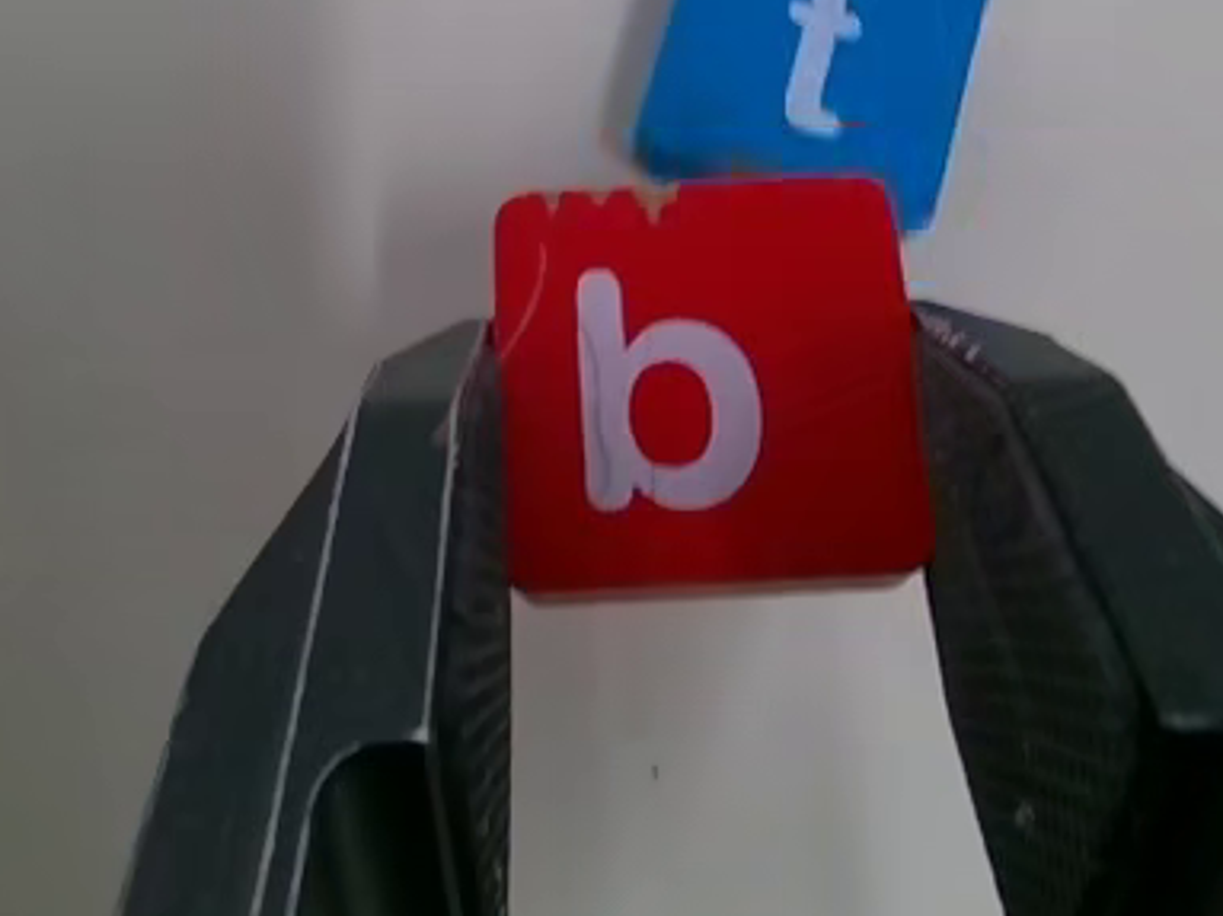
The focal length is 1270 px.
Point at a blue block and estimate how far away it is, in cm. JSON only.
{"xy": [815, 55], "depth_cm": 13.2}
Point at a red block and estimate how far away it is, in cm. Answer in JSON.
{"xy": [710, 390], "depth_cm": 9.4}
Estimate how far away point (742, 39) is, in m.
0.13
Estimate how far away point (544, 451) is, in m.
0.10
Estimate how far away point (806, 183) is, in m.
0.10
